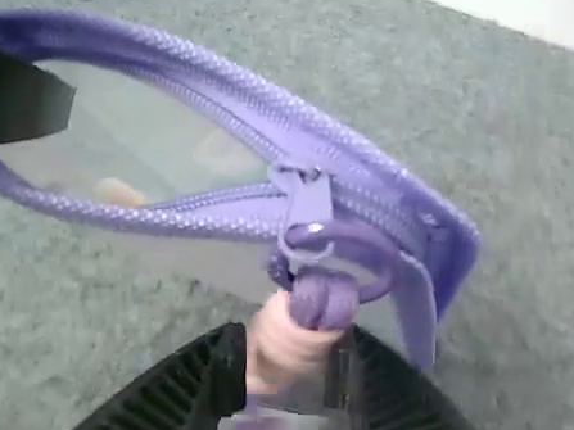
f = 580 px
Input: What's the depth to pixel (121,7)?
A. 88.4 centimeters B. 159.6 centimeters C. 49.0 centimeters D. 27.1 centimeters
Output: C.
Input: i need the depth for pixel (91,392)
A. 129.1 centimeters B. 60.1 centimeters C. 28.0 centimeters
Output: C.
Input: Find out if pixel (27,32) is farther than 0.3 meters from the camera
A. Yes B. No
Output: B.
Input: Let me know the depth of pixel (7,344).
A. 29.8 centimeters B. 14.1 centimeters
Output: A.
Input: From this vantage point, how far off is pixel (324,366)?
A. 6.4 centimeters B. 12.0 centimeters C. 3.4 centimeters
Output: B.
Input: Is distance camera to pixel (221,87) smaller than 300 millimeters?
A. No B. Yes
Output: B.
